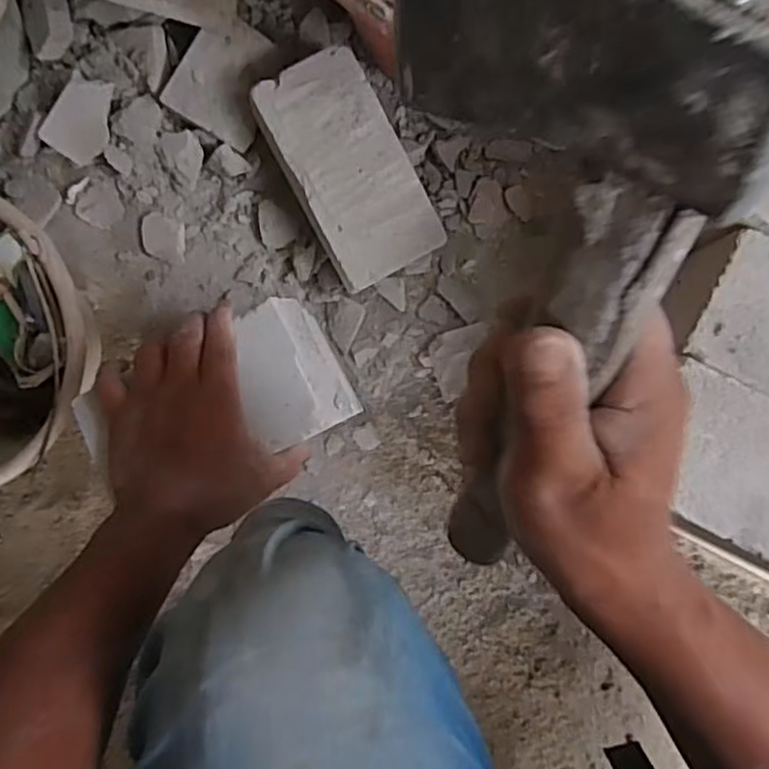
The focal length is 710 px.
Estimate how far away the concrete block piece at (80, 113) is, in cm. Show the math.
Edge pixels: (108, 82), (62, 156)
True size ≈ 8.3 cm
Size in pixels = sqrt((108 - 62)^2 + (156 - 82)^2) = 87 px
Depth = focal length * true size / size in pixels = 710 * 8.3 / 87 = 67.7 cm
